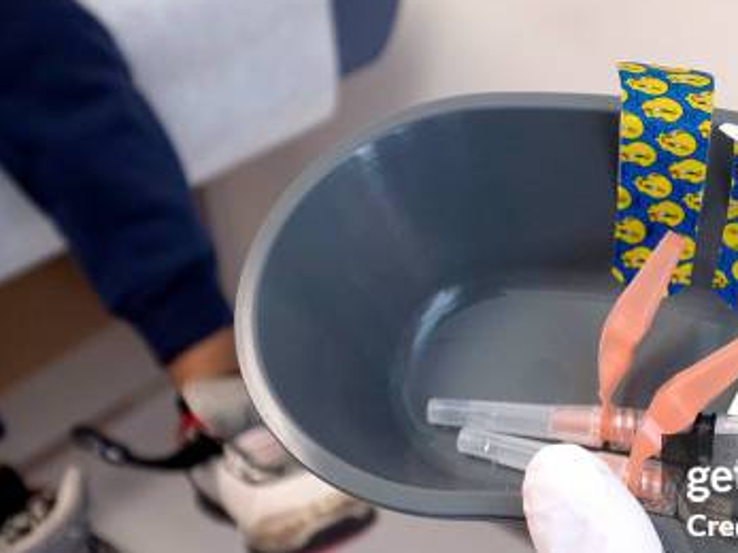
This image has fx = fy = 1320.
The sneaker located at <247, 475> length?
18.3 centimeters
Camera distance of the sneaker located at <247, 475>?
83.0 centimeters
